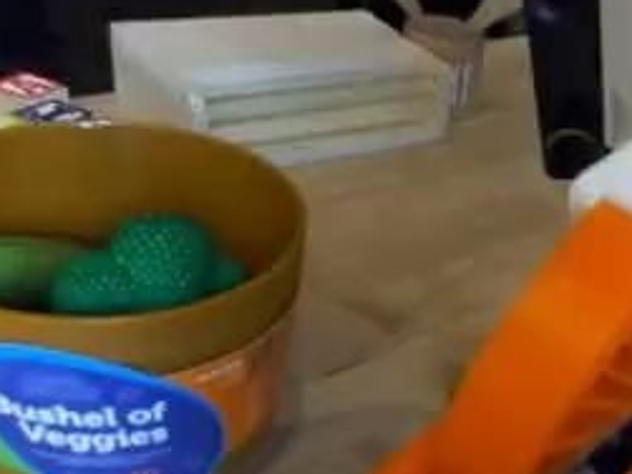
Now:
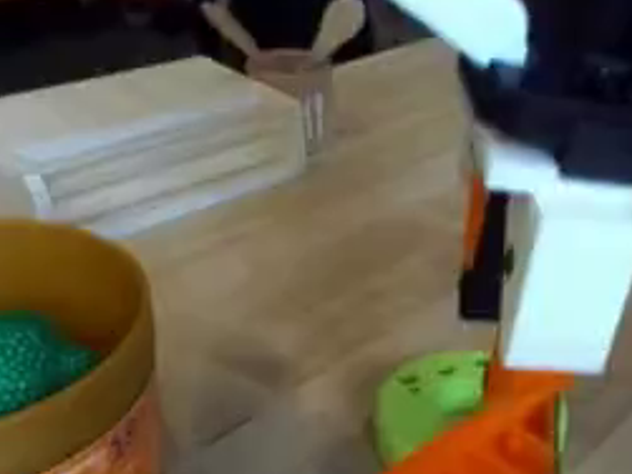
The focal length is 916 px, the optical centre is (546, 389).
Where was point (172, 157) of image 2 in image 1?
[323, 102]
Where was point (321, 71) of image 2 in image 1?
[474, 43]
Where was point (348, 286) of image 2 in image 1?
[471, 252]
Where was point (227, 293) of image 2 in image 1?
[356, 240]
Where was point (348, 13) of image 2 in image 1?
out of view
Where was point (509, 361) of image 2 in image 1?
out of view
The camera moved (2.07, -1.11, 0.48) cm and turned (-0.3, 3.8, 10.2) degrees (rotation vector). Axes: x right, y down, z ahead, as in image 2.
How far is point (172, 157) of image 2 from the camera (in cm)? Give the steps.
Match in image 1: (323, 102)
Lens distortion: small
With the camera's turn undone = (323, 102) rotated by (0.3, -3.8, -10.2) degrees = (208, 141)
Disparity in x = 208 − 172 = 36 px
Pixels from centre = 208 − 546 = -338 px
Depth = (focal length × move right − pixels from centre × move ahead) / disparity = (916 × 2.07 − (-338) × 0.48) / 36 = (1896.12 − (-162.24)) / 36 = 2058.36 / 36 = 57.2 cm
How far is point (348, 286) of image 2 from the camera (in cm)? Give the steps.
Match in image 1: (471, 252)
Lens distortion: small
With the camera's turn undone = (471, 252) rotated by (0.3, -3.8, -10.2) degrees = (386, 267)
Disparity in x = 386 − 348 = 38 px
Pixels from centre = 386 − 546 = -160 px
Depth = (focal length × move right − pixels from centre × move ahead) / disparity = (916 × 2.07 − (-160) × 0.48) / 38 = (1896.12 − (-76.8)) / 38 = 1972.92 / 38 = 51.9 cm
